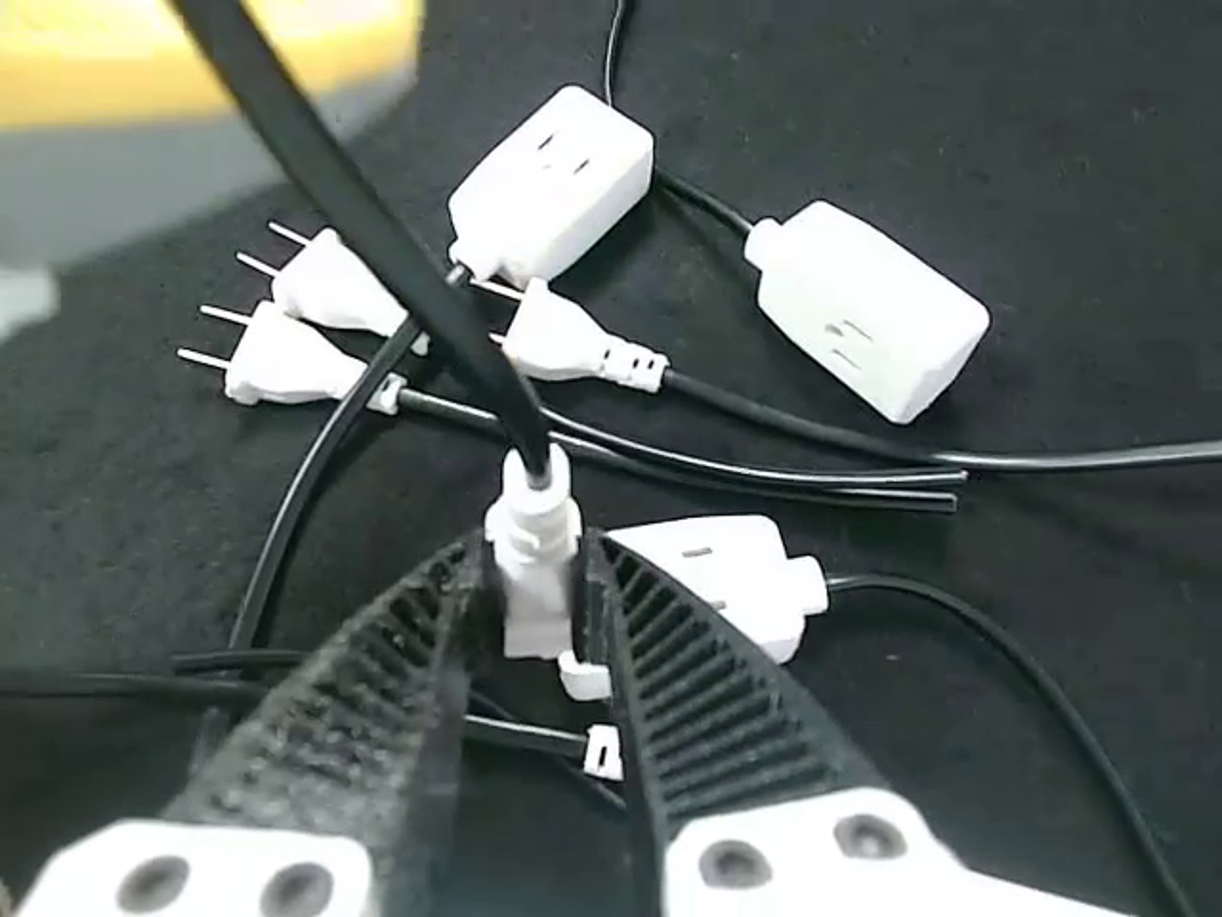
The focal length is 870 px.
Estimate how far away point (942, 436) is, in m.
0.201
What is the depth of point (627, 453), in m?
0.198
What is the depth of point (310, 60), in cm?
25.2
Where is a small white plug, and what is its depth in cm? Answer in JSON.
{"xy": [554, 342], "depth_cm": 20.2}
